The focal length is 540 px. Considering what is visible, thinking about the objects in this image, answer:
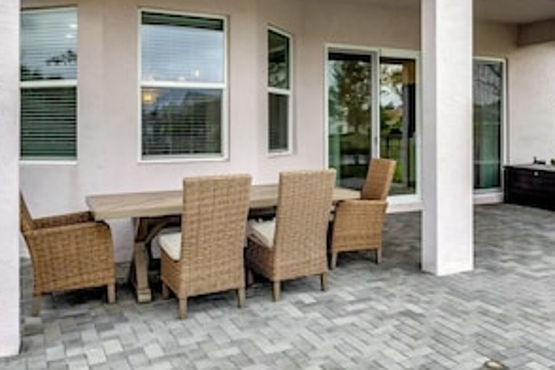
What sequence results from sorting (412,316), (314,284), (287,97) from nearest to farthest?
(412,316) → (314,284) → (287,97)

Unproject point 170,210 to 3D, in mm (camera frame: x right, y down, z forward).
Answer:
(-834, 180, 4746)

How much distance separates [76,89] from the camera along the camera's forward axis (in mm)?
6159

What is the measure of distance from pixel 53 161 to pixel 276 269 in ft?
9.97

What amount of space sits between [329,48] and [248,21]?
1.97m

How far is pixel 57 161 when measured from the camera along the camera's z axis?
638cm

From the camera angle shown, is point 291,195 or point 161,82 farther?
point 161,82

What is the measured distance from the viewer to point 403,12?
8362 millimetres

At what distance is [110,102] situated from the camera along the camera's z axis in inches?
241

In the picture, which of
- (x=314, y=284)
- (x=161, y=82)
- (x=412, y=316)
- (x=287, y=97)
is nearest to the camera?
(x=412, y=316)

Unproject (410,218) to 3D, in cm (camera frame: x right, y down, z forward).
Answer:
(211, 51, 834)

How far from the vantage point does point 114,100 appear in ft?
20.1

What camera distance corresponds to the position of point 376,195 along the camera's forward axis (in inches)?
228

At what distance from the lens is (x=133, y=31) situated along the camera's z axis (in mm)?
6089

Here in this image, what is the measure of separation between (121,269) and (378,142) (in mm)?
4256

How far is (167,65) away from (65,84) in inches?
41.2

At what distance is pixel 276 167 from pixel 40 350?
376 centimetres

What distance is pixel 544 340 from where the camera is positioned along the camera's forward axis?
363cm

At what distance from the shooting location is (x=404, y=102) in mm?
8824

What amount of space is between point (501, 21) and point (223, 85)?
5.70 meters

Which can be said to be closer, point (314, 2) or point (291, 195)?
point (291, 195)

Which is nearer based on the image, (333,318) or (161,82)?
(333,318)

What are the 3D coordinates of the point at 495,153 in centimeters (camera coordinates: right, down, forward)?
(418, -59, 977)
